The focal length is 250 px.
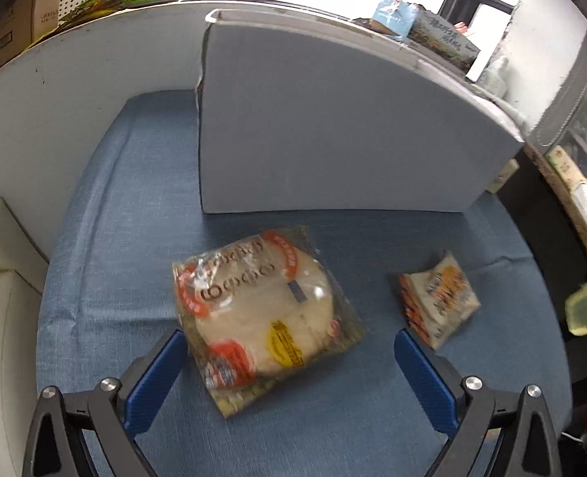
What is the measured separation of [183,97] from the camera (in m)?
0.265

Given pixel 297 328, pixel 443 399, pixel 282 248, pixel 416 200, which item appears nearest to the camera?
pixel 443 399

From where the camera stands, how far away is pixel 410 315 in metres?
0.149

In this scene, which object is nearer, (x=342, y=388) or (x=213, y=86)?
(x=213, y=86)

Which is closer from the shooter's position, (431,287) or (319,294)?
(319,294)

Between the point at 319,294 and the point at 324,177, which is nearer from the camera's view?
the point at 319,294

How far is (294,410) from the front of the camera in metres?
0.106

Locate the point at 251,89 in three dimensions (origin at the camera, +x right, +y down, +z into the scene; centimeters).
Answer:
(-1.9, -6.8, 9.8)

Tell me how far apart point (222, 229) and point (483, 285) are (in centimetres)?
24.3

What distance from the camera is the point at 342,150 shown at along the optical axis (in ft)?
0.466

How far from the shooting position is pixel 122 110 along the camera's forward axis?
0.233 meters

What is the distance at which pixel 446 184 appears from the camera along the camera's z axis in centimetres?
19.4

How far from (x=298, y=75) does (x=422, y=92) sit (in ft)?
0.240

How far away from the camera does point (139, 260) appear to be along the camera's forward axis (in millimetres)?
132

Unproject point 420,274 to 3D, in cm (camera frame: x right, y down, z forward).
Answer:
(8.8, 2.4, 15.7)

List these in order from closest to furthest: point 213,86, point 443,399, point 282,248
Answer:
1. point 443,399
2. point 213,86
3. point 282,248

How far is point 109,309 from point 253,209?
0.369ft

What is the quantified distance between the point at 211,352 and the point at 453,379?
101 millimetres

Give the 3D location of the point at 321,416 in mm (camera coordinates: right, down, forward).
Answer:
(15, 92, 106)

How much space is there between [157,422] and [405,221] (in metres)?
0.233

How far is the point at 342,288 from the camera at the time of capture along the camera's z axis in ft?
0.508

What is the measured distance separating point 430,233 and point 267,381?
7.56 inches

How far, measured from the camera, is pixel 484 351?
15.1cm
